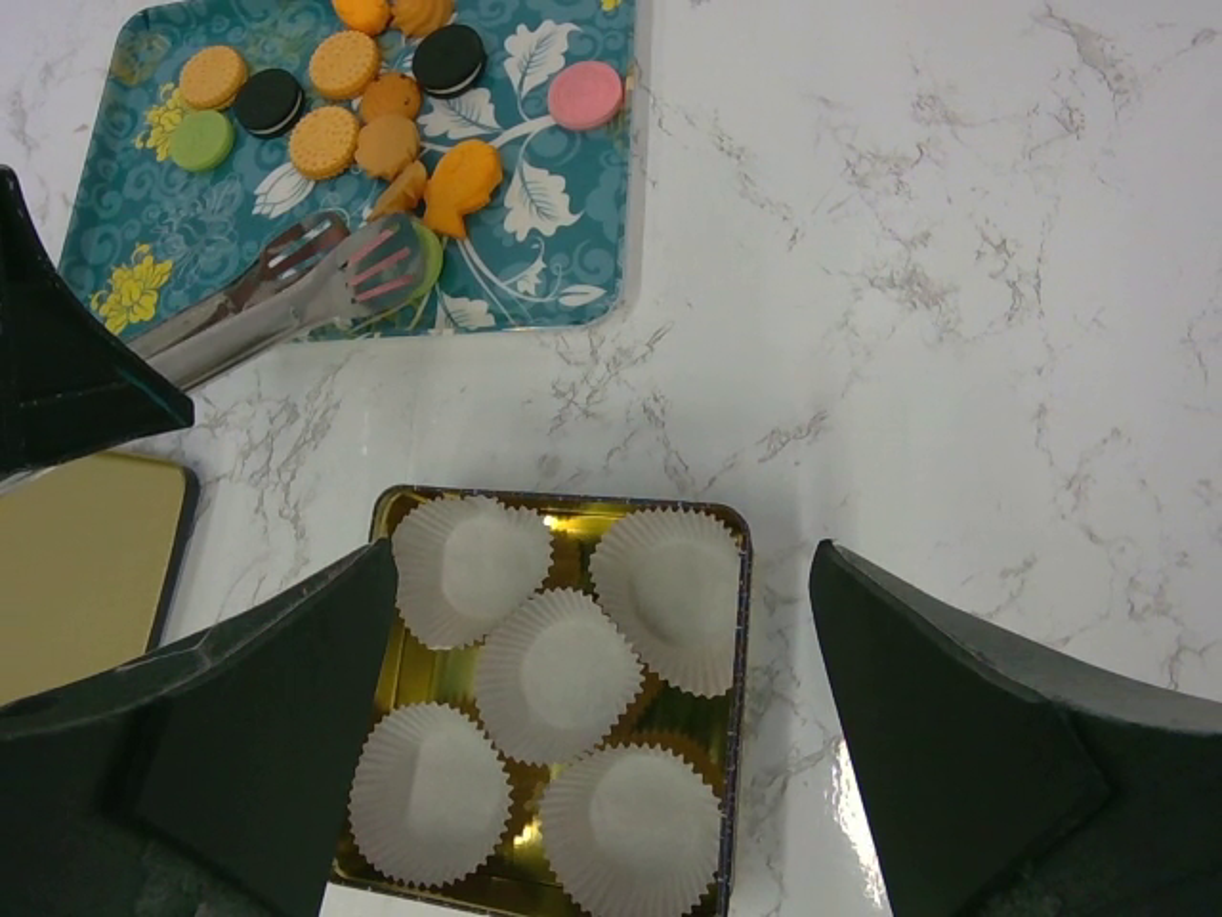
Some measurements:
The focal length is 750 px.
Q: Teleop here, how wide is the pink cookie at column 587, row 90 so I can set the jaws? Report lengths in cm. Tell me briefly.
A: About 4.5 cm, judging by the image.
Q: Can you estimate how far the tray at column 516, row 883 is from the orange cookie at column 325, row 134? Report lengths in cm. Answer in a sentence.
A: That's roughly 42.6 cm.
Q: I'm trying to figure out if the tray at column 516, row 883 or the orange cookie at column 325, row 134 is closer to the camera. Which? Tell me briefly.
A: Should be the tray.
